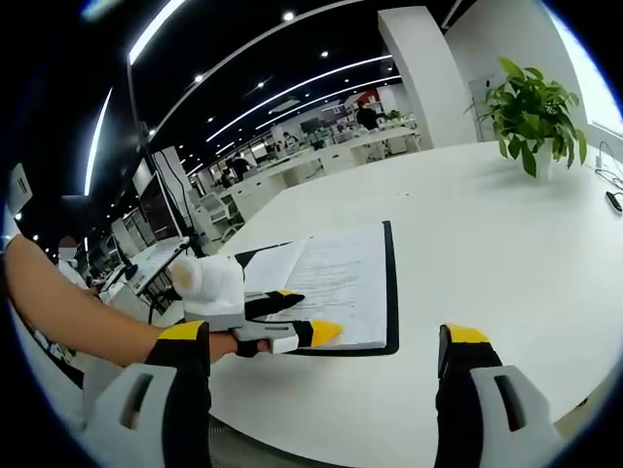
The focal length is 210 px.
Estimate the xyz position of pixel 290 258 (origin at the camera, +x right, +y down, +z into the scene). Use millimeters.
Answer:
(-67, 47, 467)

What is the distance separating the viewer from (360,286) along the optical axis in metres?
0.306

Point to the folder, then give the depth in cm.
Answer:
(390, 293), 27.8 cm

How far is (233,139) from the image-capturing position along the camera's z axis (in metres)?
5.252

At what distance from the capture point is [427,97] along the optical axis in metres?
1.896

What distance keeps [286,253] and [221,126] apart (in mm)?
5770

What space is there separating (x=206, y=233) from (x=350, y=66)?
5.020 m

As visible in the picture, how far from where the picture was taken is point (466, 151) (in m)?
0.720

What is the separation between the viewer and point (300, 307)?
315mm

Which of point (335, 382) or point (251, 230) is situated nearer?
point (335, 382)

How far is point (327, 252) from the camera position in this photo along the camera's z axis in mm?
430

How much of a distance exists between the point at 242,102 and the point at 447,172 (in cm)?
523.5

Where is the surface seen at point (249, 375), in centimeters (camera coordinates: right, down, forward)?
(-10.1, 19.8, 23.5)

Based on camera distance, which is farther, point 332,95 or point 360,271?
point 332,95

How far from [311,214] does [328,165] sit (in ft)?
6.309

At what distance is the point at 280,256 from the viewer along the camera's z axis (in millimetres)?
499

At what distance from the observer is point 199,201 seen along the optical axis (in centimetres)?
318.4

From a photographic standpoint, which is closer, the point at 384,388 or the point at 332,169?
the point at 384,388
